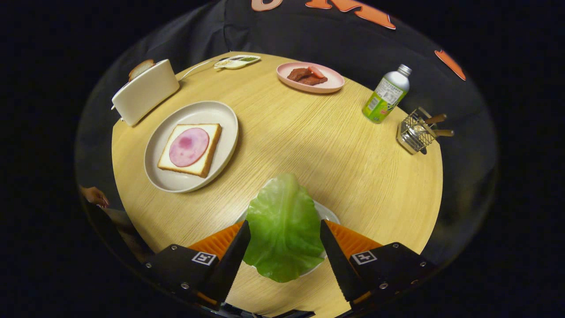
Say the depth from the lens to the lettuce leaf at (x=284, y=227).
13.4 cm
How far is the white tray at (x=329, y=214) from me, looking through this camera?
18.0 cm
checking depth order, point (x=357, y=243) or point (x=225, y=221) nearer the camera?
point (x=357, y=243)
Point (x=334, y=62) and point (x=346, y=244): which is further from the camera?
point (x=334, y=62)
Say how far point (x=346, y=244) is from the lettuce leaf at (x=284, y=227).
6.6 cm
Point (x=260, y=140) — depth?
23.7 cm
